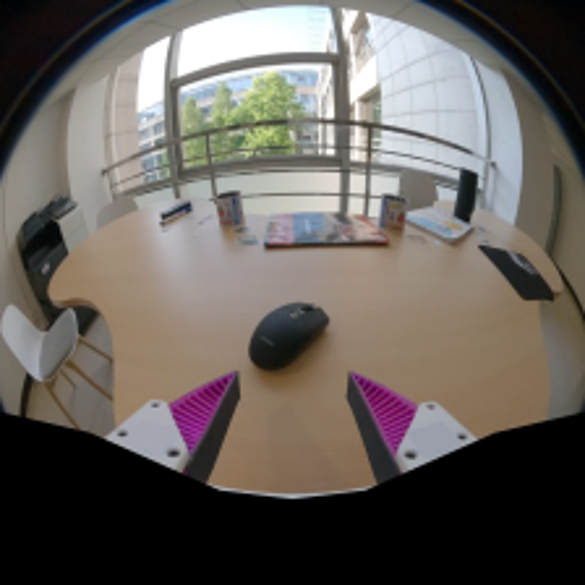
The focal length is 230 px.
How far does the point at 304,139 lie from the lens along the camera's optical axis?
1.520 m

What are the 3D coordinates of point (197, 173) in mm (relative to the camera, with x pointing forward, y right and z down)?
(1731, -862, -1064)

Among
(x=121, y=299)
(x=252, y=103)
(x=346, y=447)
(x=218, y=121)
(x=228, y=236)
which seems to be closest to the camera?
(x=346, y=447)

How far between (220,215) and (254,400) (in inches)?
19.97

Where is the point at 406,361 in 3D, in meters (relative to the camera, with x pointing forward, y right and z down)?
(0.240, 0.135, 0.084)

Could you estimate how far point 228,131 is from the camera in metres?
1.449

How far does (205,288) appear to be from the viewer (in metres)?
0.371

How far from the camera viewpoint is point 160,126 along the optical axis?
142.8cm

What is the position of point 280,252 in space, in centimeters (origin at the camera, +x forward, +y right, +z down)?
(45.9, -2.5, -8.0)

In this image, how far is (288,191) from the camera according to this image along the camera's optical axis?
5.844 ft

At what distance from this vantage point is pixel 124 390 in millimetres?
209

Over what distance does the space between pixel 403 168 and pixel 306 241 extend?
5.662 ft

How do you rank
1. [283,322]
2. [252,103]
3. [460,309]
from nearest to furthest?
[283,322]
[460,309]
[252,103]

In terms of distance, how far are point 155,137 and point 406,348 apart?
248.2 centimetres

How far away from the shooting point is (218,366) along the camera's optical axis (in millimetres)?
249

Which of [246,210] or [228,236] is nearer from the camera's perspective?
[228,236]

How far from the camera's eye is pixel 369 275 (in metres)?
0.382

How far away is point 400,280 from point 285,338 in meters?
0.243

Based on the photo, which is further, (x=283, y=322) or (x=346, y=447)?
(x=283, y=322)

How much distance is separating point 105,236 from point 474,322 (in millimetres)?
1217

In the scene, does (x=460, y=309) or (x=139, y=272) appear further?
(x=139, y=272)

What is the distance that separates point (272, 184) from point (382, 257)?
5.217 feet

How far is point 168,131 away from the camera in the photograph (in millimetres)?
1412
